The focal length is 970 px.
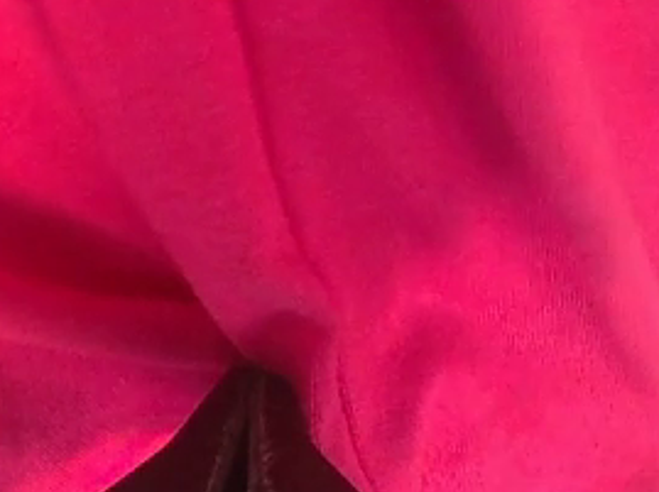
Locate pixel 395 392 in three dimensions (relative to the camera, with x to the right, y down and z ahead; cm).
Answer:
(0.9, 2.1, 13.9)

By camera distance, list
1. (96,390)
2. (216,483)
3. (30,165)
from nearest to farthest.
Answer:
(216,483), (30,165), (96,390)

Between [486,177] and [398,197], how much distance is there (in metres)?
0.012

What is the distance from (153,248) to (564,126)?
0.179ft

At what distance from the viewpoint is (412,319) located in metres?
0.134

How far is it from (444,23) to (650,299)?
5.2 centimetres

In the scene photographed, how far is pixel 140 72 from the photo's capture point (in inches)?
4.33

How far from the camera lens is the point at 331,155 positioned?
120mm

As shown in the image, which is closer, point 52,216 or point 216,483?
point 216,483

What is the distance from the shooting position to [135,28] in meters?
0.107

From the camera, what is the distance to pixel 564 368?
0.140 meters

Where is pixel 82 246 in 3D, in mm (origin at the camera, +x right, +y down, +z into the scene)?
(-32, 0, 125)

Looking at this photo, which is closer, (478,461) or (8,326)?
(8,326)

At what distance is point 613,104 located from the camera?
122 millimetres

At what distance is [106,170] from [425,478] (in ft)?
0.227

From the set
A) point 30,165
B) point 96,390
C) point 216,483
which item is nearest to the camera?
point 216,483

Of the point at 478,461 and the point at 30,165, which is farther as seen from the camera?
the point at 478,461

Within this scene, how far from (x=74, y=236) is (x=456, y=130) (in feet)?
0.166

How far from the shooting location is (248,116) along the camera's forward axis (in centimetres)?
11.6

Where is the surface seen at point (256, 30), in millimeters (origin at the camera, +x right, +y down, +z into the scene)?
(-8, -25, 110)

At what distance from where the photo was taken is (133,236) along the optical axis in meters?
0.125

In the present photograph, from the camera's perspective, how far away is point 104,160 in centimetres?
11.8

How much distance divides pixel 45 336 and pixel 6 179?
0.024 meters
